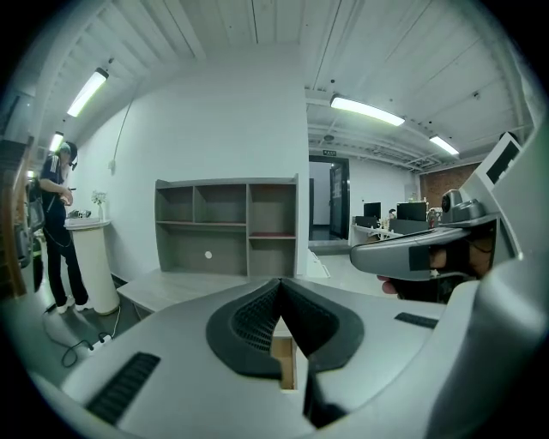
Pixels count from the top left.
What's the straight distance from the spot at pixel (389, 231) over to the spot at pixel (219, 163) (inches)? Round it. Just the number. 116
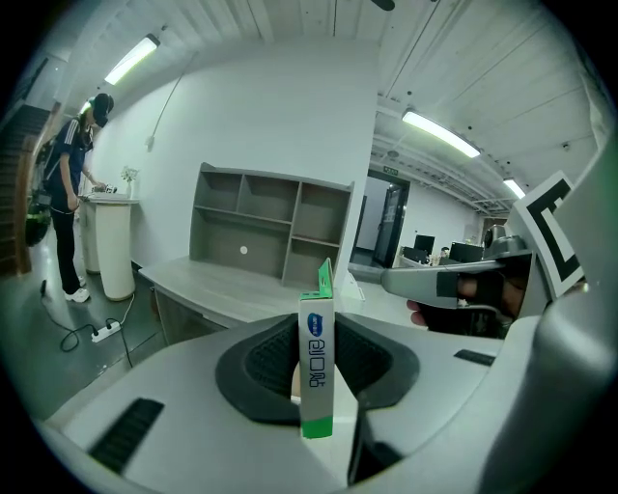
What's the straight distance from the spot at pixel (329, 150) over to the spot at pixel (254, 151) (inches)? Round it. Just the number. 18
